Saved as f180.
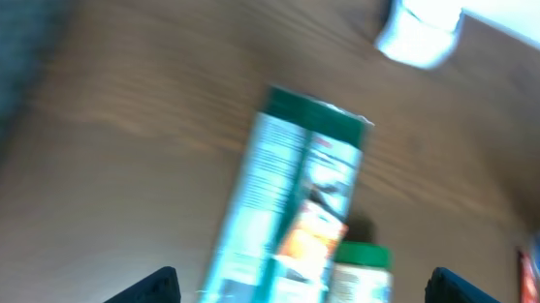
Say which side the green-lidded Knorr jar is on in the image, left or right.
right
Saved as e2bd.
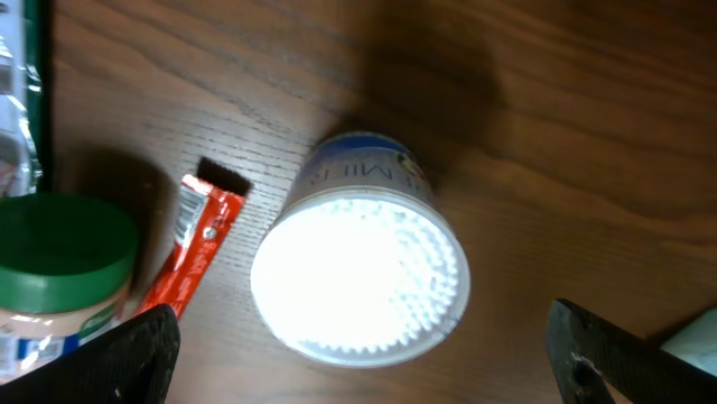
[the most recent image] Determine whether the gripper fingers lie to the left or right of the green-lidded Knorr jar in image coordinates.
right
